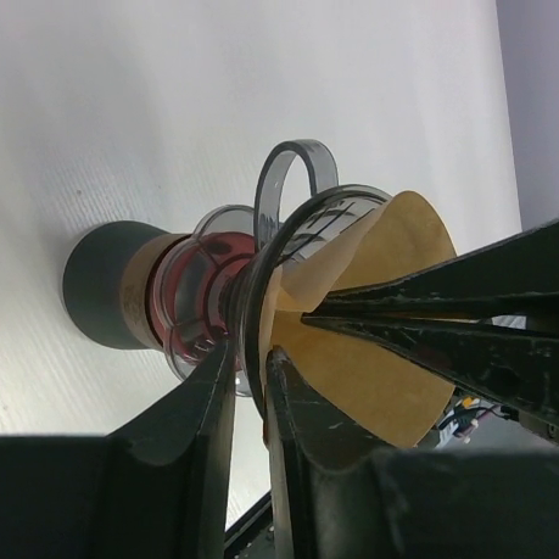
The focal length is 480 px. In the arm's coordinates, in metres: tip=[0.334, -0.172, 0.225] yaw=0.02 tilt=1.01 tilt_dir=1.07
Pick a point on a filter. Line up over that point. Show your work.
Filter: at (368, 379)
Going straight down, the gripper lands at: (248, 354)
Gap right in the image ≈ 0.051 m
Gap up in the image ≈ -0.014 m
Image right, in the arm's axes = (cos(yaw), sin(yaw)) = (cos(0.02), sin(0.02)) = (1.000, 0.020)
Image up, in the arm's axes = (-sin(yaw), cos(yaw)) = (-0.020, 1.000)
Move = gap right * image right + gap up * image up = 0.051 * (1.000, 0.020) + (-0.014) * (-0.020, 1.000) = (0.051, -0.013) m
Target = tip + move = (0.334, -0.172) + (0.051, -0.013) = (0.385, -0.185) m
Distance to move = sqrt(0.051^2 + (-0.013)^2) = 0.053 m
Lined up already (within 0.02 m)? 0.053 >= 0.02, so no
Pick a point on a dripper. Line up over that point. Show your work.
Dripper: at (216, 280)
Going straight down, the gripper lands at: (248, 354)
Gap right in the image ≈ 0.033 m (as if seen from straight overhead; perspective puts the point's pixel left of the landing spot)
Gap up in the image ≈ 0.021 m
Image right, in the arm's axes = (cos(yaw), sin(yaw)) = (cos(0.02), sin(0.02)) = (1.000, 0.020)
Image up, in the arm's axes = (-sin(yaw), cos(yaw)) = (-0.020, 1.000)
Move = gap right * image right + gap up * image up = 0.033 * (1.000, 0.020) + 0.021 * (-0.020, 1.000) = (0.033, 0.022) m
Target = tip + move = (0.334, -0.172) + (0.033, 0.022) = (0.367, -0.150) m
Distance to move = sqrt(0.033^2 + 0.022^2) = 0.040 m
Lined up already (within 0.02 m)? 0.040 >= 0.02, so no
